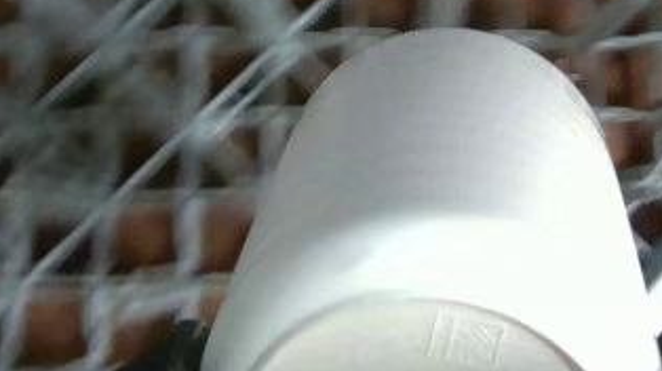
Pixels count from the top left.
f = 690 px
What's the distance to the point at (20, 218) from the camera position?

Its depth is about 33.2 cm.

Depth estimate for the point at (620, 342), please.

Maybe 7.4 cm.

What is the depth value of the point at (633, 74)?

32.3 cm or so.

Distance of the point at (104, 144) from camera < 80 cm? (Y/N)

Y

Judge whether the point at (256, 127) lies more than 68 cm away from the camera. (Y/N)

N

